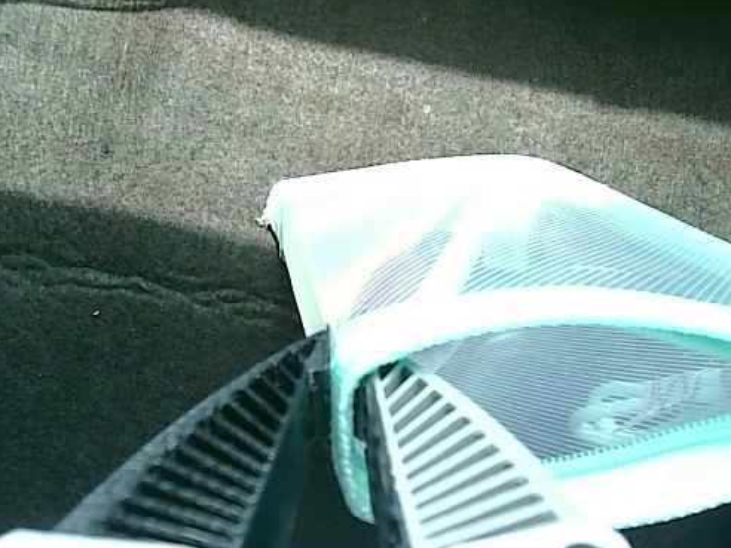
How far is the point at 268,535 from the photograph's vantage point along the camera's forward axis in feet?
0.337

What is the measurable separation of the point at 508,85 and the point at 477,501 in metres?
0.181

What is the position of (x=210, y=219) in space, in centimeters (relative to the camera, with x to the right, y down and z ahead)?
(-5.6, -2.0, 24.5)

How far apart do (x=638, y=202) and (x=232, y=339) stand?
0.501 ft

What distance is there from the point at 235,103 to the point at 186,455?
16.8 centimetres

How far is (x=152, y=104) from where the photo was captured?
24.2 cm

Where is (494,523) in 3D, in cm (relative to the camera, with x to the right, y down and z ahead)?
(1.7, 3.3, 8.9)

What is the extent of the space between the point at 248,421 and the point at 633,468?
0.307 ft

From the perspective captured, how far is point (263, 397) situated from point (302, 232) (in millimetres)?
103

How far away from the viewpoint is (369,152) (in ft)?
0.794

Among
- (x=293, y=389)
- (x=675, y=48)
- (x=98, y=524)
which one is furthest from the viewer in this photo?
(x=675, y=48)

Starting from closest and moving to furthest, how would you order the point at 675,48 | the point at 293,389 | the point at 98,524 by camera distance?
the point at 98,524 → the point at 293,389 → the point at 675,48

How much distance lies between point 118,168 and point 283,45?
7.4 cm

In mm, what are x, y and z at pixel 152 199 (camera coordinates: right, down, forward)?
(-77, -27, 245)

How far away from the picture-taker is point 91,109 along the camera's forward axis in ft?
0.797

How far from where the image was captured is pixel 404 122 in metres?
0.241

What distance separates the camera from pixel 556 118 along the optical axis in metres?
0.240

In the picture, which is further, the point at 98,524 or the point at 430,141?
the point at 430,141

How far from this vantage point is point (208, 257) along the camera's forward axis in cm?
24.6

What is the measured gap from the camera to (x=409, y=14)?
238mm

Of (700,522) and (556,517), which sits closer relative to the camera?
(556,517)

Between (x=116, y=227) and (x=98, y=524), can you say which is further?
(x=116, y=227)

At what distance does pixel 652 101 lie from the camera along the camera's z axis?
238 millimetres
